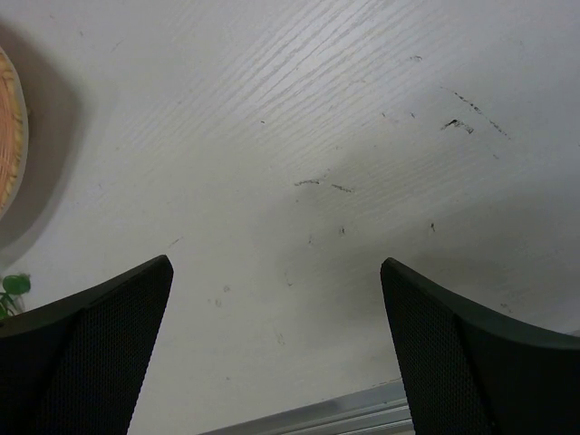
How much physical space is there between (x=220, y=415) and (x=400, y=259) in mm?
212

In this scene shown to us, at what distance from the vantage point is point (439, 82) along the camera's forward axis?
6.82 inches

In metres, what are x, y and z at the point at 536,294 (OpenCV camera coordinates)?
(0.130, 0.037, 0.185)

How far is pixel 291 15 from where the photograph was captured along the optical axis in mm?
189

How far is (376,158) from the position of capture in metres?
0.19

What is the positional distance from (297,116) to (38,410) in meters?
0.17

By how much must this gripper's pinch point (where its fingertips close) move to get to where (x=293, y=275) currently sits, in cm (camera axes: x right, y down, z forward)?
(0.8, 1.8, 8.6)

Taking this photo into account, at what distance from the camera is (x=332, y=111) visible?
0.20 m

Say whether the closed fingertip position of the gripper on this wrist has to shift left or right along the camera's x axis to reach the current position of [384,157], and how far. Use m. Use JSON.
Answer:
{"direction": "right", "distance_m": 0.058}

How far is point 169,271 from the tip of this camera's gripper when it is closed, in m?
0.04

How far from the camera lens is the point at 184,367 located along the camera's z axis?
11.79 inches

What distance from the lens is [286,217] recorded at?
224mm

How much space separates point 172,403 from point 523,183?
1.061 ft

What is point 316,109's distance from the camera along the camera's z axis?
19.8 centimetres

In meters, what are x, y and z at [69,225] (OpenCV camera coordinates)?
(-0.189, 0.002, 0.300)

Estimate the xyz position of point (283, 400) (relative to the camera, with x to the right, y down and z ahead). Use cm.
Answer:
(-0.5, 13.6, 27.0)

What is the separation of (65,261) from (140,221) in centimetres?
10.5

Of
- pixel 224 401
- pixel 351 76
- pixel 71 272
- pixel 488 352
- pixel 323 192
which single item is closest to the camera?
pixel 488 352

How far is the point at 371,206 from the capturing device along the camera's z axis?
0.20 metres

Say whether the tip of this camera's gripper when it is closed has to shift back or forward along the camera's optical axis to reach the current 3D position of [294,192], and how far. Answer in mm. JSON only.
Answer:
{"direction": "forward", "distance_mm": 68}

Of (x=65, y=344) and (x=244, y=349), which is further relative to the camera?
(x=244, y=349)

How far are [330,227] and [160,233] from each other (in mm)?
131

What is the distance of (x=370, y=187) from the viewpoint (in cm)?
20.0

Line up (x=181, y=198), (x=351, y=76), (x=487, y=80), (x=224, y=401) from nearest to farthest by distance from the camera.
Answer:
(x=487, y=80) → (x=351, y=76) → (x=181, y=198) → (x=224, y=401)

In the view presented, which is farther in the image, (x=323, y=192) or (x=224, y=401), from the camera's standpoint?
(x=224, y=401)

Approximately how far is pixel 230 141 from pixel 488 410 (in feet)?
0.63

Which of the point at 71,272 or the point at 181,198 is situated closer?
the point at 181,198
